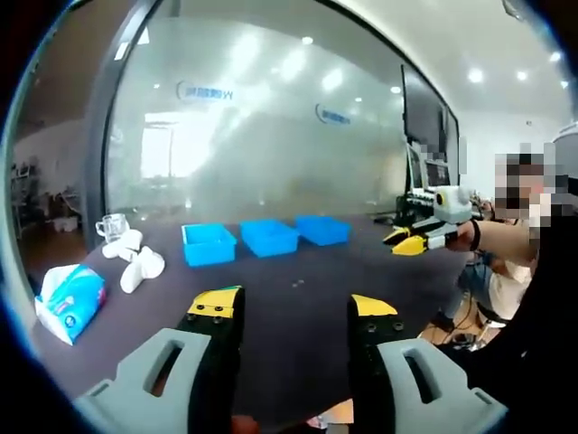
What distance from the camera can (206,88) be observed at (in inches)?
23.17

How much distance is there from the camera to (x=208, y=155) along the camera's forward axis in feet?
2.158

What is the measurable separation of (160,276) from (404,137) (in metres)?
1.698

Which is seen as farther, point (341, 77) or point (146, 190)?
point (341, 77)

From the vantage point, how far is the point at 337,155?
97.2cm

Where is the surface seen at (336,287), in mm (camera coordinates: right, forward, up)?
(76, 321, -144)

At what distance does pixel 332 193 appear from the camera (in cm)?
100.1

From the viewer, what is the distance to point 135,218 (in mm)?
543

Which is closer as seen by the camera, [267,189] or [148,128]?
[148,128]

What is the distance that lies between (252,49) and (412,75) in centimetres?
78.9

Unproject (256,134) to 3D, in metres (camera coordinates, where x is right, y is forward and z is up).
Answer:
(-0.155, 0.739, 0.306)

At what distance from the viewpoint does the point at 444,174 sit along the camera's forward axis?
1247 millimetres

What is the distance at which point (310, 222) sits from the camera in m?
0.679

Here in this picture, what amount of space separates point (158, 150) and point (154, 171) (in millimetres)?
78

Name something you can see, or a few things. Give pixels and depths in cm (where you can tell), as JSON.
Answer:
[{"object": "blue-and-white soft tissue pack", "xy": [69, 301]}, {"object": "clear glass mug", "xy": [112, 226]}, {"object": "dark matte tabletop", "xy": [298, 316], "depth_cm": 24.3}]

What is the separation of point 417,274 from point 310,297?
26.0cm

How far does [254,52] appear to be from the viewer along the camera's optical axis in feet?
2.098
